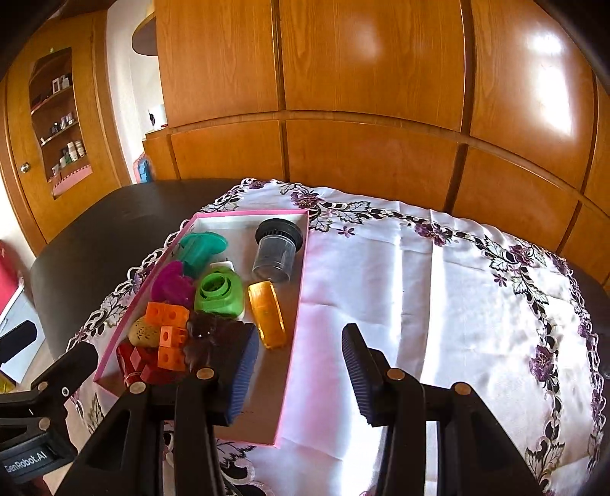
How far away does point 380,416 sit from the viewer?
6.5 centimetres

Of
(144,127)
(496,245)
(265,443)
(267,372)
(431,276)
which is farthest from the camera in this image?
(144,127)

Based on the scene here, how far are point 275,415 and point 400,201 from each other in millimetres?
466

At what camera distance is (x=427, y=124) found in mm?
336

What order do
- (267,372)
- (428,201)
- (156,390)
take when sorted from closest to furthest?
(156,390) < (267,372) < (428,201)

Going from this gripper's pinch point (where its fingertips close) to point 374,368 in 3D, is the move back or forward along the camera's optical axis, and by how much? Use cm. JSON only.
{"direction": "back", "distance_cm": 4.7}

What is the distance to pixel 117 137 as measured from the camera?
1204mm

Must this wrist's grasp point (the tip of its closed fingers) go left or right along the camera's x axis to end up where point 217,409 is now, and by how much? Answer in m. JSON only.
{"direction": "left", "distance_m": 0.027}

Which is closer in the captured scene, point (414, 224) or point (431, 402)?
point (431, 402)

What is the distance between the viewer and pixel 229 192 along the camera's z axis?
471 millimetres

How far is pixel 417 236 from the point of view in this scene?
12.98 inches

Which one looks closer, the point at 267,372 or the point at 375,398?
the point at 375,398

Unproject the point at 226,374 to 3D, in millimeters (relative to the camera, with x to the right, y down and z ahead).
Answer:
(-27, 39, 75)

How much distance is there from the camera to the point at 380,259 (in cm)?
29.5

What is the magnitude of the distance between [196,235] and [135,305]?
12.1 cm

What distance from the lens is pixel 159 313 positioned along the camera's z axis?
0.600 feet

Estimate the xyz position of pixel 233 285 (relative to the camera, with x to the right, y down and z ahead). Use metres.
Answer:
(-0.065, 0.018, 0.220)

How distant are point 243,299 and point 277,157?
399mm

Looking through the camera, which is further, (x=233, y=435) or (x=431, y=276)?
(x=431, y=276)

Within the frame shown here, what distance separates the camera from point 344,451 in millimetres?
134

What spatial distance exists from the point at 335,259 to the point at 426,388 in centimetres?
23.2

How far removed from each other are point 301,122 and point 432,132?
0.269 m

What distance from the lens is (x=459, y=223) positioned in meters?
0.363

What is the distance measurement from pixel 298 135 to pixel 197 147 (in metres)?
0.301

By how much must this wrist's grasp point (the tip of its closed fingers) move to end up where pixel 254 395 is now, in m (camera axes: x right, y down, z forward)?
(-0.038, 0.070, 0.041)

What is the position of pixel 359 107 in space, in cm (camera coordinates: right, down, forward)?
(11.5, -30.5, 36.5)

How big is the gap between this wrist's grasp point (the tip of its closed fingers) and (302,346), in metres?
0.087
